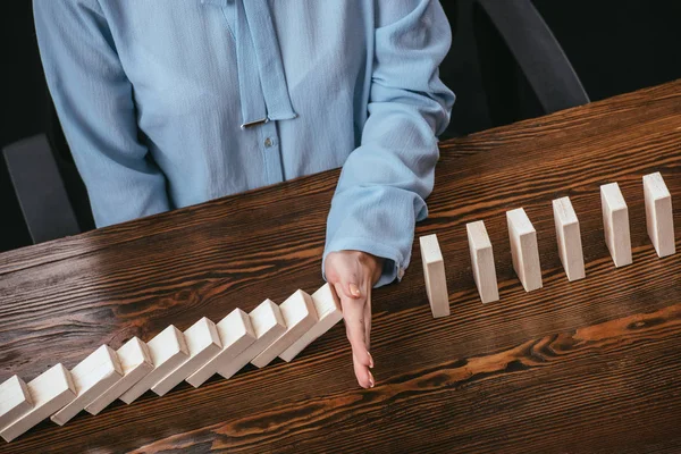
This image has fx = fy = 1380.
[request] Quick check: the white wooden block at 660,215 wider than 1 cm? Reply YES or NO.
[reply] YES.
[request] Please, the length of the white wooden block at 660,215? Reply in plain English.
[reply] Best guess, 7.2 cm.
